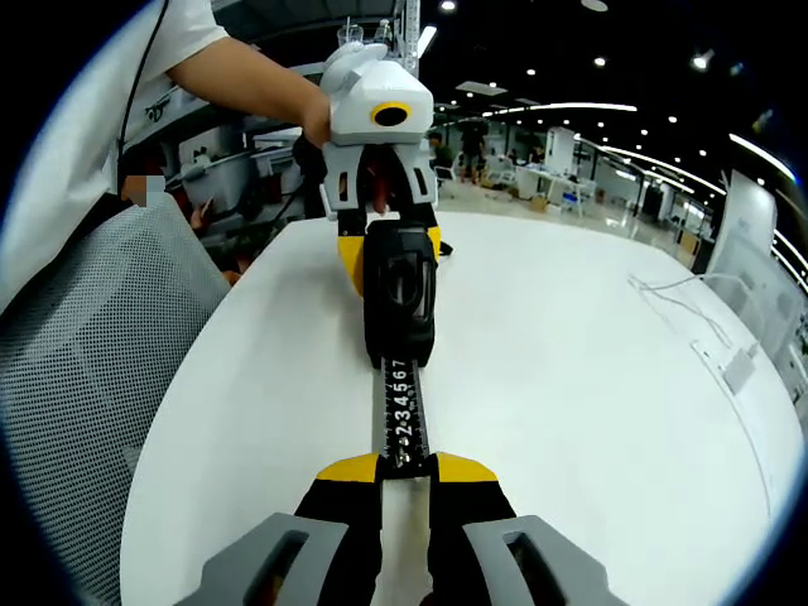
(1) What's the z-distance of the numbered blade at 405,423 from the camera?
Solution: About 13.0 centimeters
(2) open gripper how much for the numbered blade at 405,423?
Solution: About 2.0 centimeters
